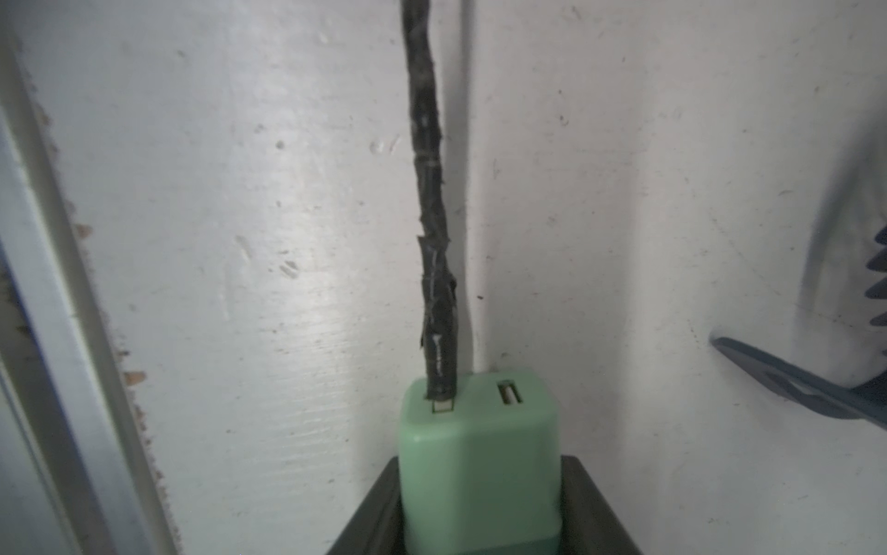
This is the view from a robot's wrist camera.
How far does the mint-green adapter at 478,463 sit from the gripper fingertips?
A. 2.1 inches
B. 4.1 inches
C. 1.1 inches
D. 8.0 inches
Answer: C
